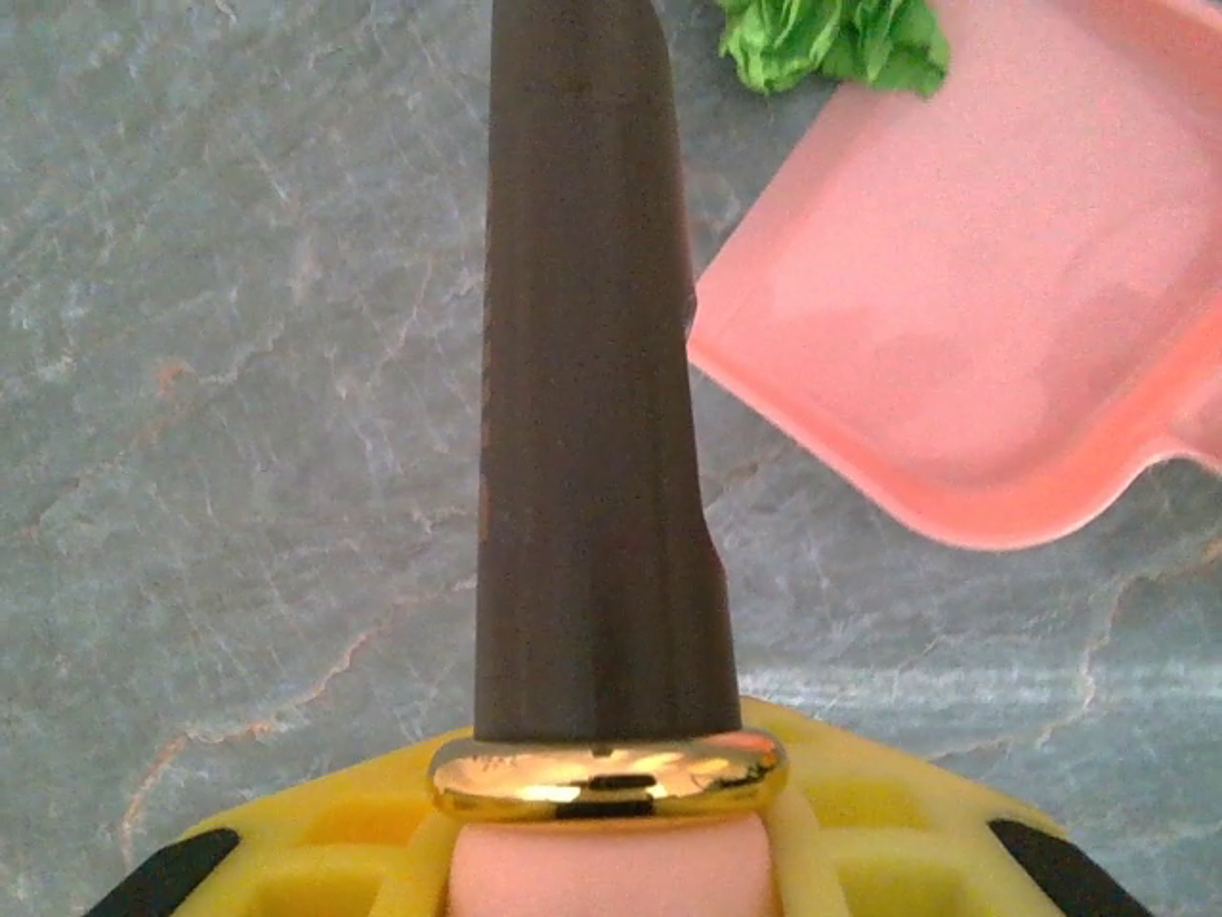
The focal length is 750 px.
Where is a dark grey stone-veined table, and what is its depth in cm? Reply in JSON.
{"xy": [230, 383], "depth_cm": 29.2}
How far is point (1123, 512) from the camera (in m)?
0.217
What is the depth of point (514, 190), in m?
0.076
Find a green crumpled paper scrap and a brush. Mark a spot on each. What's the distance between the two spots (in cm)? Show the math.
Green crumpled paper scrap: at (831, 39), depth ≈ 21.3 cm
Brush: at (592, 383), depth ≈ 6.6 cm
Offset across the image ≈ 13.2 cm
Depth offset = 21.3 − 6.6 = 14.7 cm
Straight-line distance = √(offset across the image² + depth offset²) = √(13.2² + 14.7²) = 19.8 cm
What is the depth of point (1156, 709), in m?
0.222
